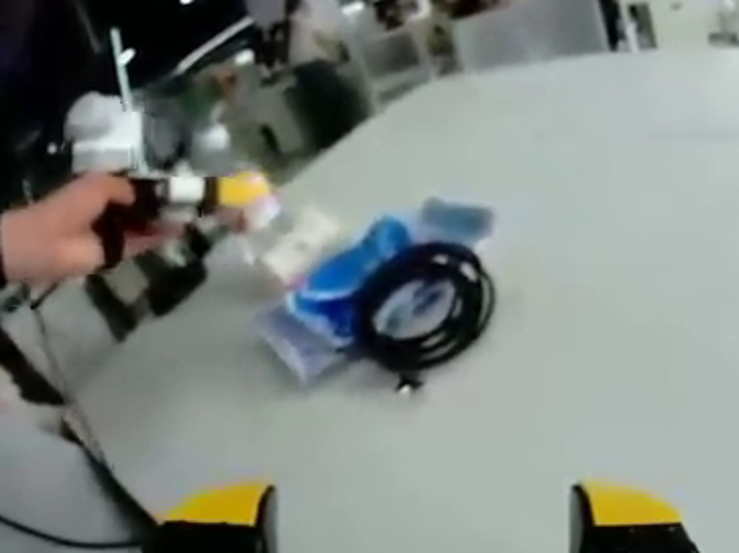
nearer to lens (point (108, 432) / point (566, 448))	Point (566, 448).
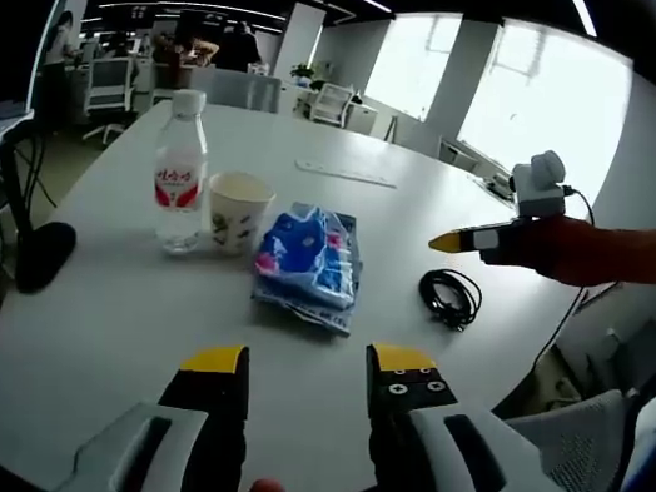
nearer to lens (point (461, 112) / point (467, 308))	Point (467, 308).
